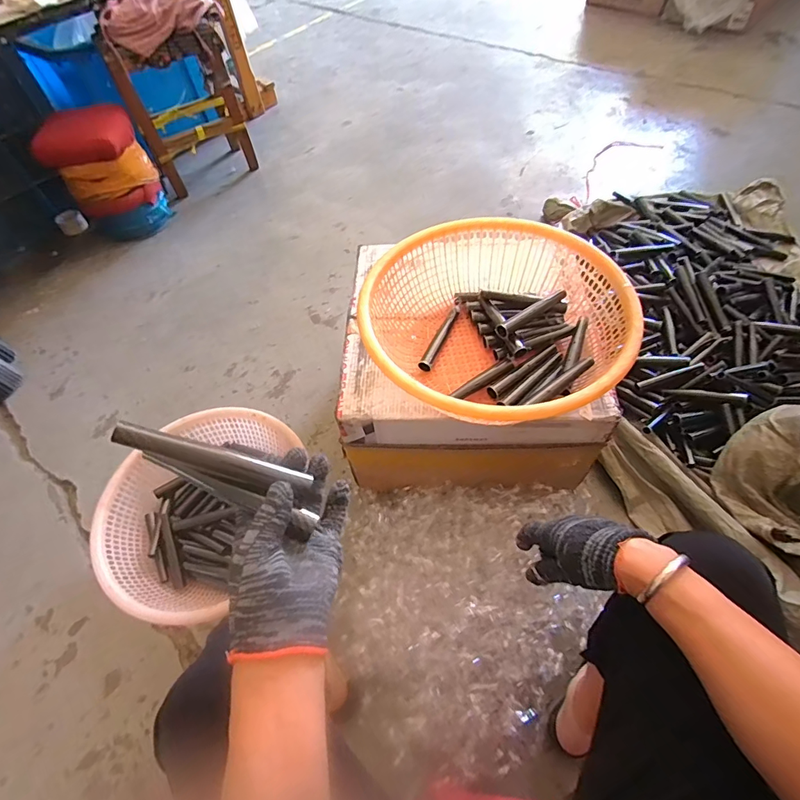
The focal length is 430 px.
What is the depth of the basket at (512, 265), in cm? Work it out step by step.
Edges: (357, 321), (644, 321)
Real span: about 46.6 cm
Apparent span = 644 - 357 = 287 px
Depth = focal length * real span / apparent span = 430 * 46.6 / 287 = 69.8 cm
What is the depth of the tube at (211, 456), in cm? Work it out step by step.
Edges: (113, 429), (308, 490)
Real span: about 15.9 cm
Apparent span = sqrt((308 - 113)^2 + (490 - 429)^2) = 204 px
Depth = focal length * real span / apparent span = 430 * 15.9 / 204 = 33.5 cm
